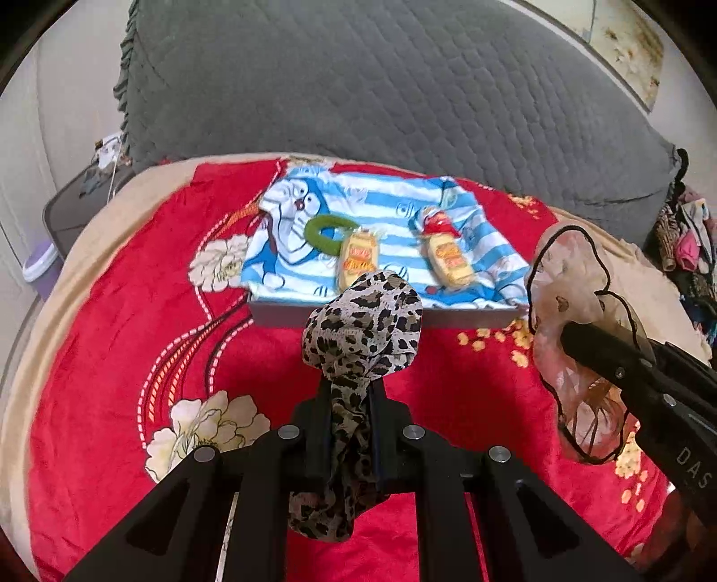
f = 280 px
the red flowered blanket at (135, 336) z-depth	222 millimeters
the leopard-print cloth at (363, 327) z-depth	108 millimeters
the grey flat box at (466, 316) z-depth	282 millimeters
the large grey quilted pillow at (359, 90) z-depth	475 millimeters
the blue striped cartoon cloth at (386, 211) z-depth	418 millimeters
the peach cloth at (569, 287) z-depth	99 millimeters
